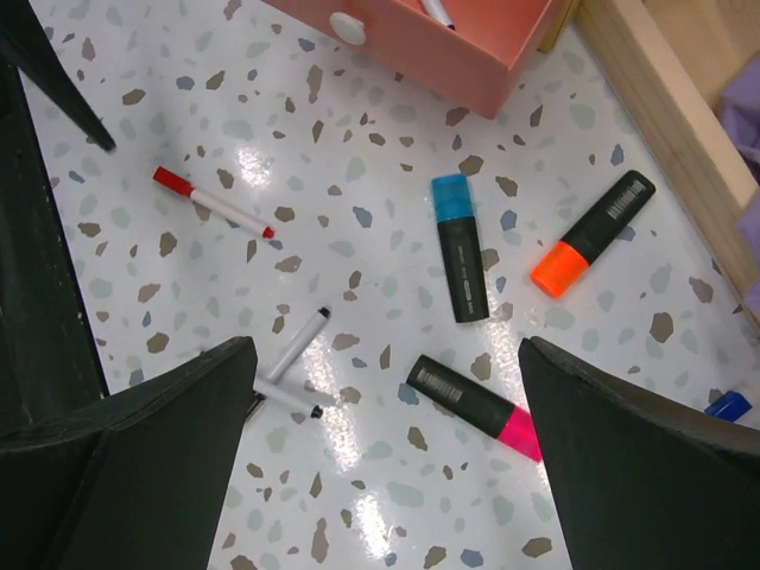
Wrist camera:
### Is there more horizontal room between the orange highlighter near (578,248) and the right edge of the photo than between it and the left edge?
No.

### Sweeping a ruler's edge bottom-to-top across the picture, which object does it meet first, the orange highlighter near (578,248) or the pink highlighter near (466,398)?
The pink highlighter.

